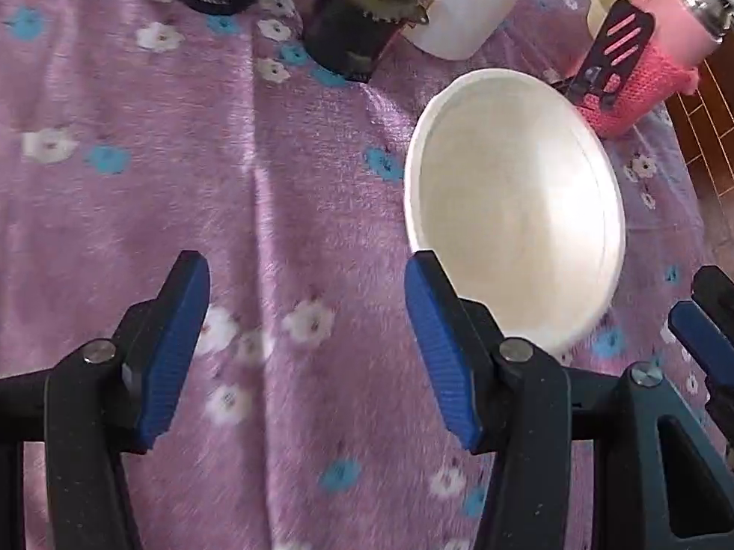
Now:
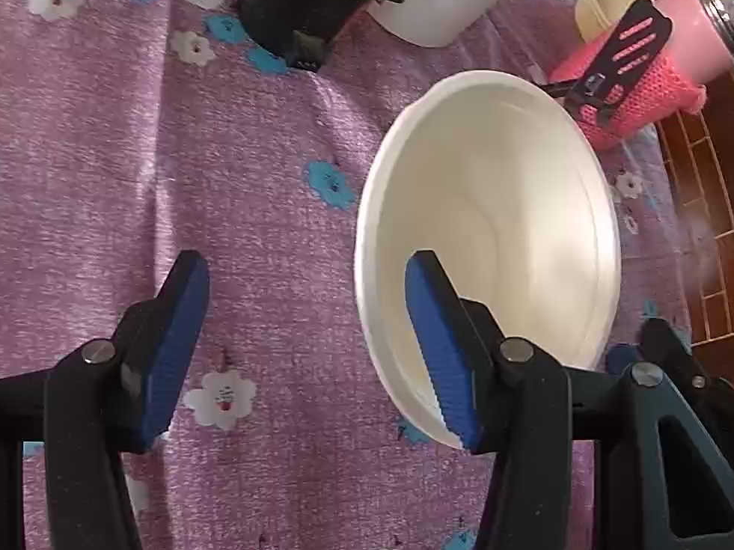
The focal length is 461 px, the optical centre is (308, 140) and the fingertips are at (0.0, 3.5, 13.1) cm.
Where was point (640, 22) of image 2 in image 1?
[623, 19]
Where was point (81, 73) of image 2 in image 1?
[190, 90]
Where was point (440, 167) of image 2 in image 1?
[465, 148]
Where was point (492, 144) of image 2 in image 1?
[506, 128]
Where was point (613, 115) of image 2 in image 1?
[615, 102]
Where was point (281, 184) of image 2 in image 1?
[347, 165]
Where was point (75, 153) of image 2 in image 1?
[192, 146]
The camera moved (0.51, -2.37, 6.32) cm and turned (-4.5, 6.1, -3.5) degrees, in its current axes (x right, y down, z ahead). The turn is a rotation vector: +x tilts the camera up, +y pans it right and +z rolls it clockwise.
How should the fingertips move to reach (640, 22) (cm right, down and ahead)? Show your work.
Same point in image 1: (623, 19)
Lens distortion: noticeable, but triangulation still works here
Without the rotation = (623, 19) rotated by (4.5, -6.1, 3.5) degrees = (569, 6)
Disparity in x = 569 − 640 = -71 px
Pixels from centre = 569 − 308 = 261 px
Depth = (focal length × move right − pixels from centre × move ahead) / disparity = (461 × 0.51 − 261 × 6.32) / (-71) = (235.11 − 1649.52) / (-71) = -1414.41 / (-71) = 19.9 cm
Right of the camera ≈ 18.3 cm
Down from the camera ≈ -6.5 cm
From the fingertips = (right, down, depth) − fingertips = (18.3, -6.5, 19.9) − (0.0, 3.5, 13.1) = (18.3, -10.0, 6.8) cm
Between the fingers? no
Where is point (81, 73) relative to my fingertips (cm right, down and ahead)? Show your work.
Same point in image 1: (190, 90)
Lens distortion: too large to triangulate
Depth ≈ 17.1 cm
Right of the camera ≈ -9.3 cm
Down from the camera ≈ -2.7 cm
From the fingertips = (right, down, depth) − fingertips = (-9.3, -2.7, 17.1) − (0.0, 3.5, 13.1) = (-9.3, -6.2, 4.0) cm
Between the fingers? no
